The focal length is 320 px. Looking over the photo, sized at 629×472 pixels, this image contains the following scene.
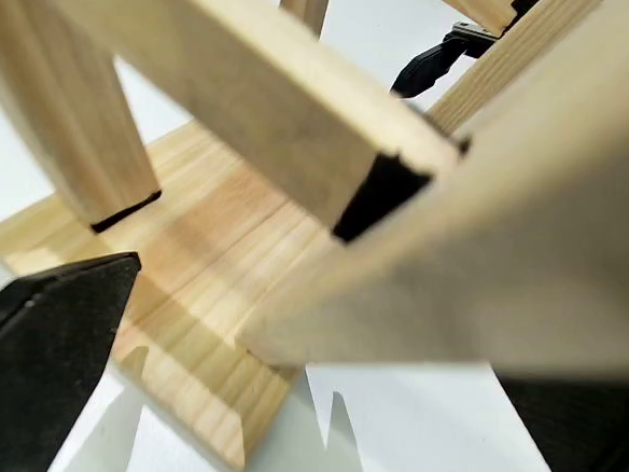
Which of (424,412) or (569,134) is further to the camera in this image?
(424,412)

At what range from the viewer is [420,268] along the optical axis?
53 millimetres

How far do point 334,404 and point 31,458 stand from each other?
121 millimetres

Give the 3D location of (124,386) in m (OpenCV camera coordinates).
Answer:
(-0.078, 0.062, 0.131)

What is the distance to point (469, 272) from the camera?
0.158 feet

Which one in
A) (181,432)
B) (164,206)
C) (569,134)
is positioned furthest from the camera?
(164,206)

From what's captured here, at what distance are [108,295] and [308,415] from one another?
106mm

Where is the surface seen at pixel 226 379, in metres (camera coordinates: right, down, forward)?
(-0.038, 0.063, 0.140)

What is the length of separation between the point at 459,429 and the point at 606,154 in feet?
0.565

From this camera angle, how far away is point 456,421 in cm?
16.3

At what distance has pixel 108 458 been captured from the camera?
117mm

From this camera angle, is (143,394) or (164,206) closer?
(143,394)

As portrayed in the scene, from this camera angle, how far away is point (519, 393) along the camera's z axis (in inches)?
2.69

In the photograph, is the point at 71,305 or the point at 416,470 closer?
the point at 71,305

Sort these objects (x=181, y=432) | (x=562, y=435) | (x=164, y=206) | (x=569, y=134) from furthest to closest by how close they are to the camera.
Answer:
(x=164, y=206) → (x=181, y=432) → (x=562, y=435) → (x=569, y=134)

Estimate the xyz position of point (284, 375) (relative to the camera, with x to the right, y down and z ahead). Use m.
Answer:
(-0.014, 0.065, 0.148)

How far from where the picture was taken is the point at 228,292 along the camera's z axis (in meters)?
0.164

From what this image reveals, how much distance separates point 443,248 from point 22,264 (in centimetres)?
17.1

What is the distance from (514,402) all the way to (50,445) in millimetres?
95

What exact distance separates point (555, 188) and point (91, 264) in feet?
0.293

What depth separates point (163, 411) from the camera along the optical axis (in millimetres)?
130

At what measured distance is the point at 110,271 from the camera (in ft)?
0.268

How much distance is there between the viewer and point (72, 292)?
0.222ft
